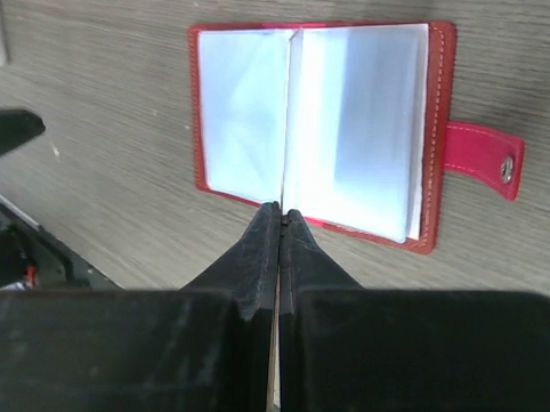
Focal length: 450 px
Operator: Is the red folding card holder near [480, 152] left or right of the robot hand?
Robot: right
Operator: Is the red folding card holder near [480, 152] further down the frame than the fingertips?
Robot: no
